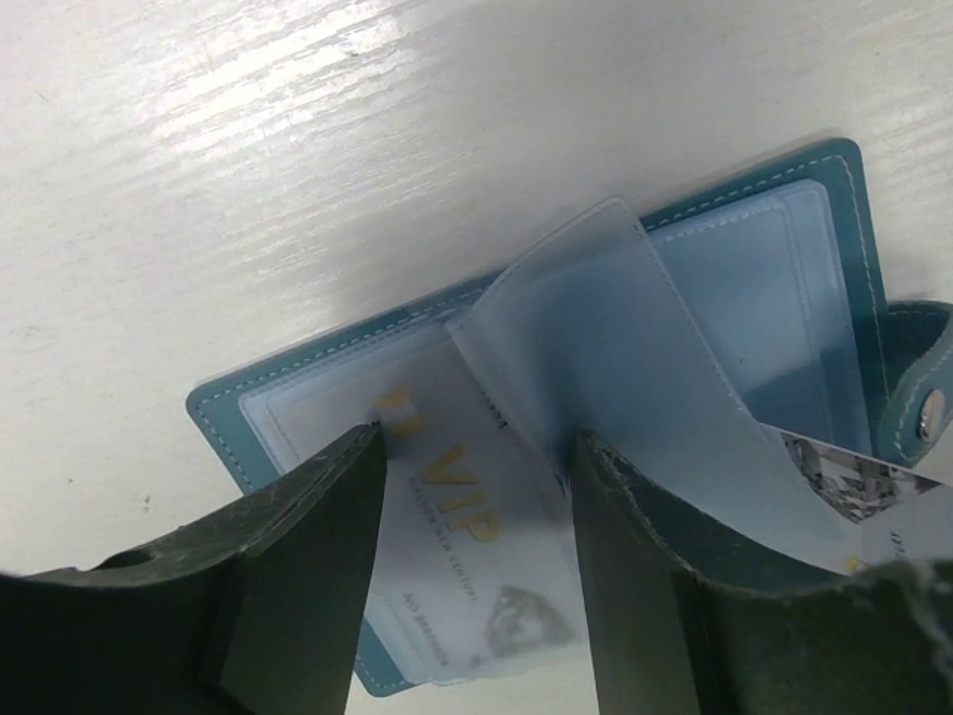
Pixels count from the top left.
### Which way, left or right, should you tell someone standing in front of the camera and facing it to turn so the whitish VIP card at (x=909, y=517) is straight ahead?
left

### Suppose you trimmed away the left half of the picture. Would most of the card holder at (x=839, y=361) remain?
yes

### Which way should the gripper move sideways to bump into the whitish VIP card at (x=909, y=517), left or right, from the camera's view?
right

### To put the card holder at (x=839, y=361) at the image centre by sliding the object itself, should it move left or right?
left

